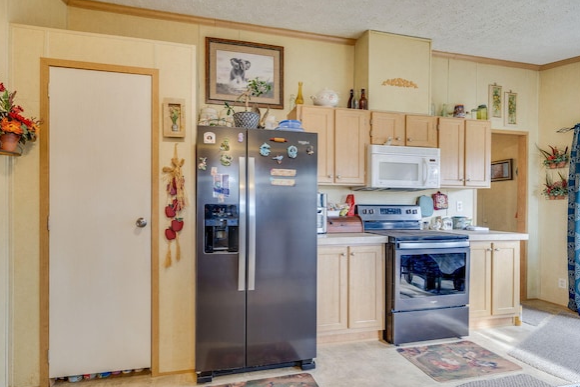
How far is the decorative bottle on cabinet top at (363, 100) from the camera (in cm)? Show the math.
Edge pixels: (363, 88), (363, 109)
Real span ≈ 22.5 cm
Span in pixels = 109 - 88 = 21 px
Focal length ≈ 290 px
Depth = focal length * real span / span in pixels = 290 * 22.5 / 21 = 310.7 cm
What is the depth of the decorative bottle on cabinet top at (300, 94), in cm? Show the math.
Edge pixels: (299, 81), (299, 104)
Real span ≈ 23.9 cm
Span in pixels = 104 - 81 = 23 px
Depth = focal length * real span / span in pixels = 290 * 23.9 / 23 = 301.3 cm
